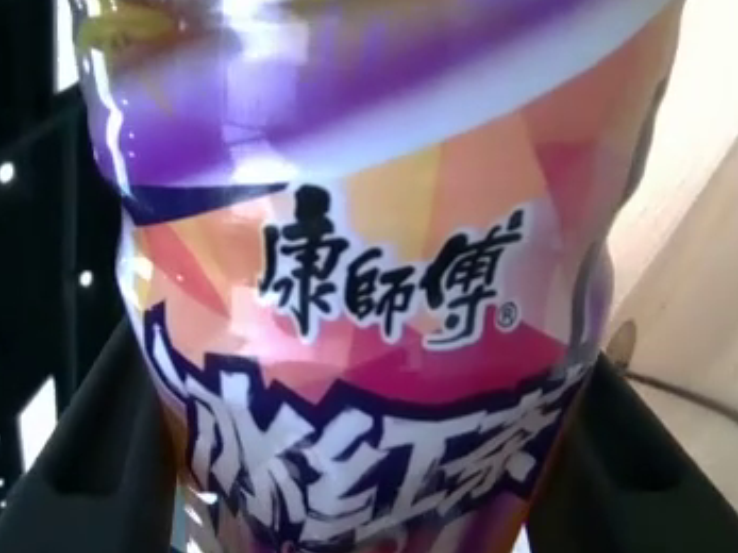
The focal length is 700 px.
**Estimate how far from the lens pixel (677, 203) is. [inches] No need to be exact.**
That's 18 in.

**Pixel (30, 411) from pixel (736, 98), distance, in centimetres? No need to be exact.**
The distance is about 468 cm.

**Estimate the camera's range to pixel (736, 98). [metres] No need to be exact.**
It's about 0.42 m away.

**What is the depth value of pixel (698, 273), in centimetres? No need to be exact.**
About 42 cm from the camera.

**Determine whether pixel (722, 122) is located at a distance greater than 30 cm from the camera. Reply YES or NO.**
YES

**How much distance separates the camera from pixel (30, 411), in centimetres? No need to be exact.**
430 cm or so.

